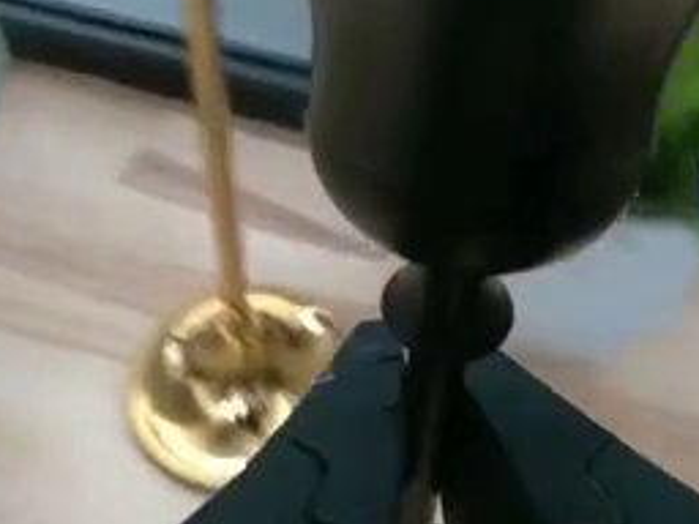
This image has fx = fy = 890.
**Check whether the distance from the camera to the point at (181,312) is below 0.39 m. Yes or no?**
yes

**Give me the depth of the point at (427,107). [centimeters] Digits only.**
7.3

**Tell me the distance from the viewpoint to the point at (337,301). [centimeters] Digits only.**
27.7

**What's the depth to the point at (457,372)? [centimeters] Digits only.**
9.1

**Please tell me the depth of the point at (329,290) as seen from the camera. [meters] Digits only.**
0.281

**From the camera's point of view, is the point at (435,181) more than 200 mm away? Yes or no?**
no

